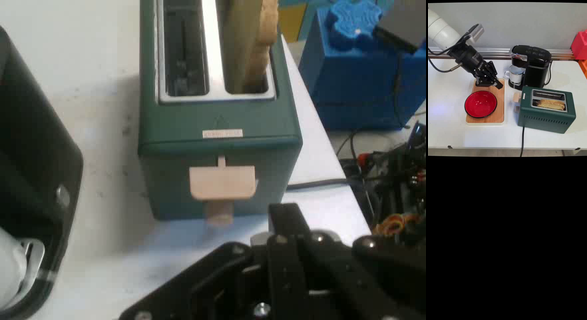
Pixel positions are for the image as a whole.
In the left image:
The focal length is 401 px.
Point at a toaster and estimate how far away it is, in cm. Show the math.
Location: (220, 133)
Edge pixels: (141, 110), (295, 110)
Span in pixels = 295 - 141 = 154 px
Physical span ≈ 12.3 cm
Depth = focal length × physical span / span in pixels = 401 × 12.3 / 154 = 32.0 cm
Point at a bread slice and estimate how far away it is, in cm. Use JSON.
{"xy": [252, 33], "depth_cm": 32.6}
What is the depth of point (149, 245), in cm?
42.2
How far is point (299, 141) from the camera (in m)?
0.313
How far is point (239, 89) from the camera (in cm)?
36.0
